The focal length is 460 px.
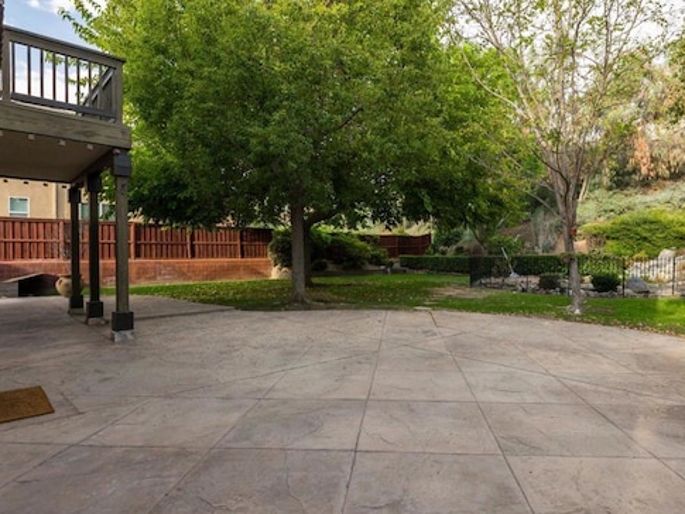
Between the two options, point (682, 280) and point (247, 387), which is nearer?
point (247, 387)

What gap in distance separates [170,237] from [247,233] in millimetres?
3583

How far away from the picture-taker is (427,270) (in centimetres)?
2678

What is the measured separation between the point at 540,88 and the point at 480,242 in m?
15.4

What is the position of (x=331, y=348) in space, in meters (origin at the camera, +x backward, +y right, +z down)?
(-6.90, -0.15, 1.35)

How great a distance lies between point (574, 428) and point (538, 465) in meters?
0.84

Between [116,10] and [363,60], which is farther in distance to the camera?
[116,10]

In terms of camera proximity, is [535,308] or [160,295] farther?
[160,295]

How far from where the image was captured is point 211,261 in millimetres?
20212

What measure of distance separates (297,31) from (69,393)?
8.02 m

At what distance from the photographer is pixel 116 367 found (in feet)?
19.5

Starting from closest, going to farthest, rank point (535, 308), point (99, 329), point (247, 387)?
point (247, 387) → point (99, 329) → point (535, 308)

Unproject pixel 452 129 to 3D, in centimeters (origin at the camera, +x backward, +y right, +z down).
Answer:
(-1308, 325, -376)

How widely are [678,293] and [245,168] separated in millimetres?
13687

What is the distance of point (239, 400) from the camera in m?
4.57

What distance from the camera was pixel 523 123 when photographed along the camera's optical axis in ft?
36.3

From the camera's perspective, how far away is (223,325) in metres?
9.08

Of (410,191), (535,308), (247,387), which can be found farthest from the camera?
(410,191)

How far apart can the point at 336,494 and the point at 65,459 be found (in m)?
1.99

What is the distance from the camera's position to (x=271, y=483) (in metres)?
2.92

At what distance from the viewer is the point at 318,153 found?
10512 mm

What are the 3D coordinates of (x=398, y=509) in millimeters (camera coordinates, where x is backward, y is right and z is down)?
(-2589, 322, 1406)

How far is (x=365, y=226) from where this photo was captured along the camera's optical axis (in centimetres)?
1608
